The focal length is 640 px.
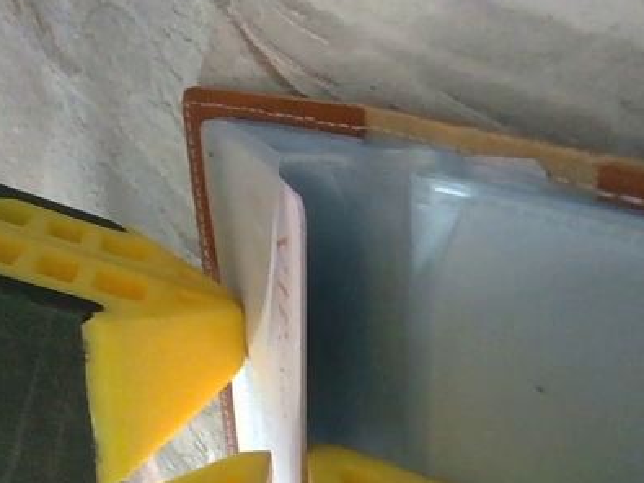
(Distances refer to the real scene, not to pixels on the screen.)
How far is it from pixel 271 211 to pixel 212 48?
0.141 ft

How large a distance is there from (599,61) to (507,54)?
12 millimetres

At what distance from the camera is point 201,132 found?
0.450 feet

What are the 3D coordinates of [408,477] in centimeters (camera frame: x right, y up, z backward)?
(1.1, -2.9, -8.0)

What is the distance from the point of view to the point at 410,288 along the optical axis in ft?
0.324

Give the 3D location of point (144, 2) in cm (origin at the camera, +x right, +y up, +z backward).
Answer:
(-4.1, 5.5, -14.2)

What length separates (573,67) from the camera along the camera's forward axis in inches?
3.10

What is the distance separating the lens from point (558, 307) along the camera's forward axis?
0.259ft

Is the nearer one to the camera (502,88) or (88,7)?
(502,88)

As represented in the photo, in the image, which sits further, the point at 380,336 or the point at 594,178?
the point at 380,336

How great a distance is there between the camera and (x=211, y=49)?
0.129m

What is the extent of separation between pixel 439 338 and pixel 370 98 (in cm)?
3.9

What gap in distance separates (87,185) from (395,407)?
0.131 metres

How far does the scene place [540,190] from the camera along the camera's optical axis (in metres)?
0.083

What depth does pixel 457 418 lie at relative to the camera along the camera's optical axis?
0.315 feet

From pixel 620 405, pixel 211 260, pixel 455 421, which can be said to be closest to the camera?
pixel 620 405

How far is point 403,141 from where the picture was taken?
9.8cm

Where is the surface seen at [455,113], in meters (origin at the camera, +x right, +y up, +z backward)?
(0.019, 0.018, -0.093)

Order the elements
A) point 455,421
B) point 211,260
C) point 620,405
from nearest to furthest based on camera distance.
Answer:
point 620,405
point 455,421
point 211,260

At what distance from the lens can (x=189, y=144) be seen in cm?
14.2

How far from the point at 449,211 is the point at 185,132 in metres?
0.075

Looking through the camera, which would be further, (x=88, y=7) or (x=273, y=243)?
(x=88, y=7)

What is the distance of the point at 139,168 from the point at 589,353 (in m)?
0.124
